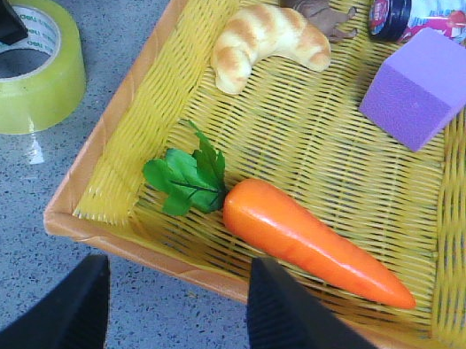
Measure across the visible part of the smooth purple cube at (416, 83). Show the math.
Physical size ~ 6.4 cm
Opposite edges: (386, 58), (455, 114)
Apparent size = sqrt((455 - 386)**2 + (114 - 58)**2) = 89 px
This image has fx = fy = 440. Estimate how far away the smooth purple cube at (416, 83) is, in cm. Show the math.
Distance from the camera = focal length * physical size / apparent size = 440 * 6.4 / 89 = 31.6 cm
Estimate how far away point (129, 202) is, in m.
0.302
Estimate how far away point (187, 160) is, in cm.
30.2
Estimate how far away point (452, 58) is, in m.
0.334
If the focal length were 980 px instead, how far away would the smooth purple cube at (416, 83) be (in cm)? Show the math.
Distance from the camera = focal length * physical size / apparent size = 980 * 6.4 / 89 = 70.5 cm
